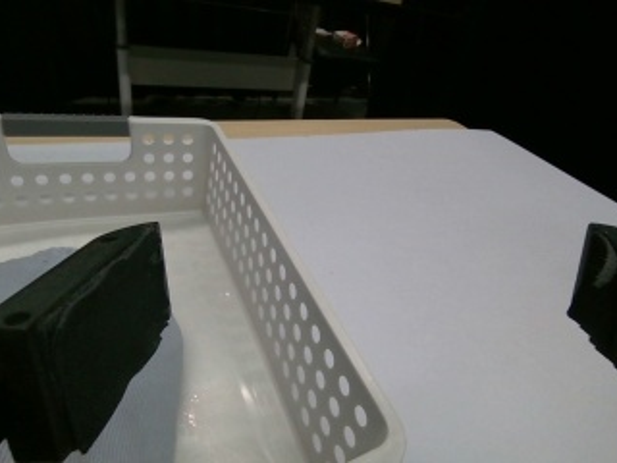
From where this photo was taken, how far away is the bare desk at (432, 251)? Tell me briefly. Close to 401 millimetres.
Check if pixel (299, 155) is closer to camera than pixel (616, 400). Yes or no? No
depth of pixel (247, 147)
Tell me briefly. Close to 506 millimetres.
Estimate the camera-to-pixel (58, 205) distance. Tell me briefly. Estimated at 331 millimetres.
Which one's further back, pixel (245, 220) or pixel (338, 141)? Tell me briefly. Pixel (338, 141), it's more distant.
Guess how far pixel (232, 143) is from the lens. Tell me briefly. Somewhere near 508 millimetres.
